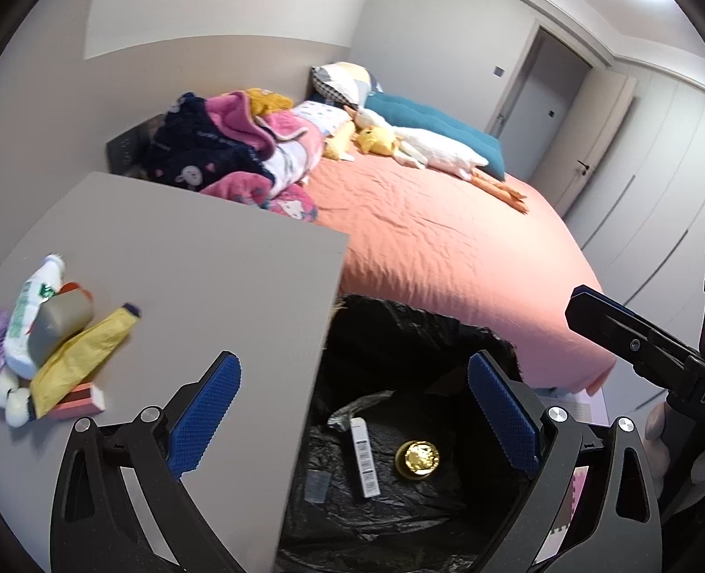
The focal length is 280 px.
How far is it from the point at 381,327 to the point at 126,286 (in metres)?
0.361

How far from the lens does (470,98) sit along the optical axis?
83.06 inches

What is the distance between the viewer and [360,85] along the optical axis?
4.736 ft

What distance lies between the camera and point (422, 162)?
1.327 metres

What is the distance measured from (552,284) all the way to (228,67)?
4.725 feet

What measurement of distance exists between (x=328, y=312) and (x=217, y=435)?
15.6cm

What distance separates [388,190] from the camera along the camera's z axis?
1064mm

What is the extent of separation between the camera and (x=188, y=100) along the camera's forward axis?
38.5 cm

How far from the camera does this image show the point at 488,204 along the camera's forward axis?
4.155 feet

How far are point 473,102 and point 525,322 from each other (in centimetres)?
238.9

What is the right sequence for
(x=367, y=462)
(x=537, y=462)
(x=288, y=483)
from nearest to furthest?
(x=537, y=462) → (x=288, y=483) → (x=367, y=462)

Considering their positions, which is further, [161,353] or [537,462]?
[161,353]

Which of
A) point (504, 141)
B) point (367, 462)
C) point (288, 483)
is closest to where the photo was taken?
point (288, 483)

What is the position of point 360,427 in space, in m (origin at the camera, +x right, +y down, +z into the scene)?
(0.013, 0.250, 0.455)

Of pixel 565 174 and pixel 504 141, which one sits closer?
pixel 565 174

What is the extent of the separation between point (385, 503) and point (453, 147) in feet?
5.127

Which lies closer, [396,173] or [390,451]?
[390,451]

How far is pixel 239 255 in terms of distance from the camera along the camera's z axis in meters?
0.291

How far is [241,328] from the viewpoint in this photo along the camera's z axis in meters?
0.238

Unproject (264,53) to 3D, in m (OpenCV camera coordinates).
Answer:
(-0.325, -0.849, 0.723)

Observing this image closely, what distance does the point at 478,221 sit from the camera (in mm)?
1118

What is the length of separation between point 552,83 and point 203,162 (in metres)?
4.466

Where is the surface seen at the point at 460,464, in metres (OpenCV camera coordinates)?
(0.219, 0.365, 0.459)
